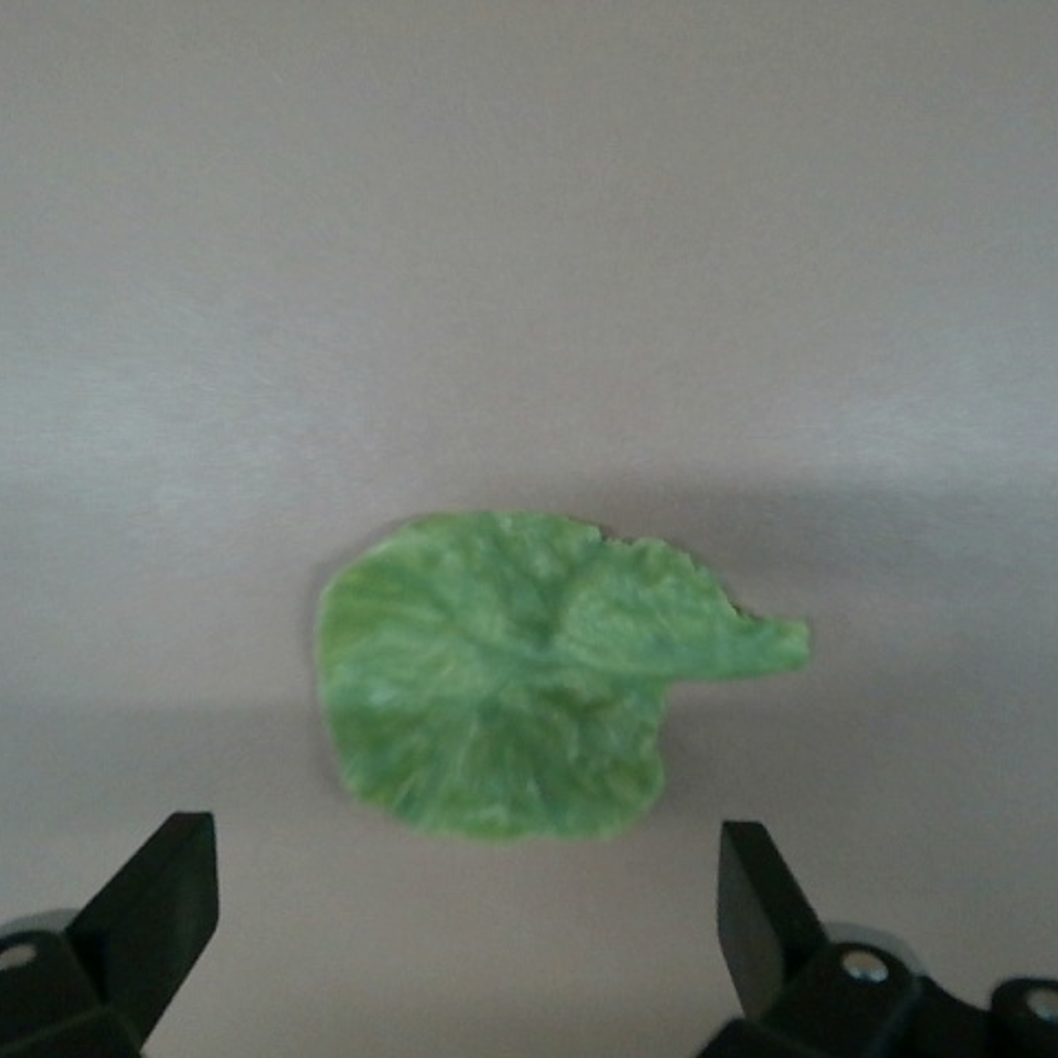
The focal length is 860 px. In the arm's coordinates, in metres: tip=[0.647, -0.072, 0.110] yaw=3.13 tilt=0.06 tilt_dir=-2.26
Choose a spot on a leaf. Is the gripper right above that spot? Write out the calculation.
Leaf: at (503, 651)
Going straight down, the gripper lands at: (477, 723)
Offset right in the image ≈ 0.008 m
Offset up in the image ≈ 0.023 m
Image right, in the arm's axes = (cos(yaw), sin(yaw)) = (cos(3.13), sin(3.13)) = (-1.000, 0.012)
Image up, in the arm's axes = (-sin(yaw), cos(yaw)) = (-0.012, -1.000)
Move = offset right × image right + offset up × image up = 0.008 × (-1.000, 0.012) + 0.023 × (-0.012, -1.000) = (-0.008, -0.023) m
Goal = tip + move = (0.647, -0.072) + (-0.008, -0.023) = (0.639, -0.095) m
Length of the move = √((-0.008)² + (-0.023)²) = 0.024 m
Lined up (within 0.02 m)? 0.024 ≥ 0.02, so no
